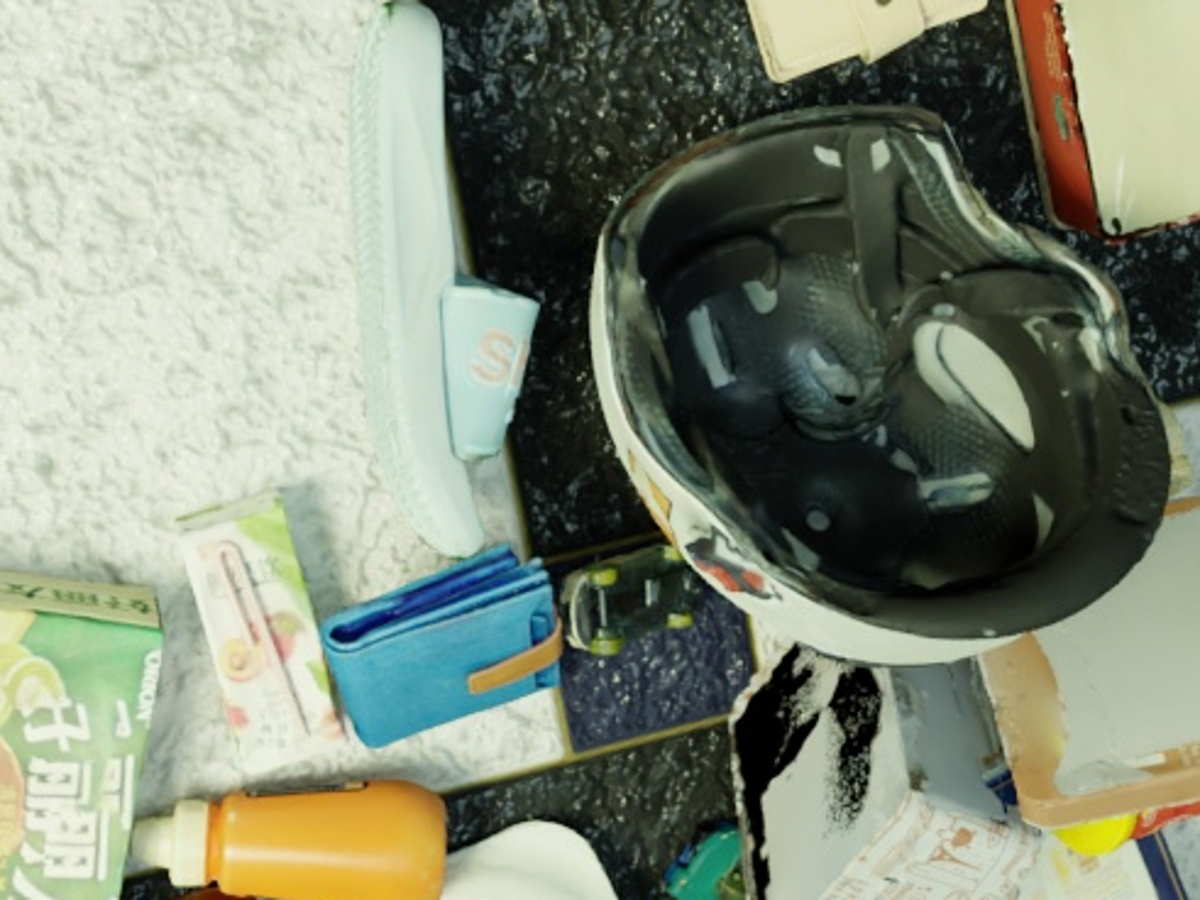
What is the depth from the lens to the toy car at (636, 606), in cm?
107.1
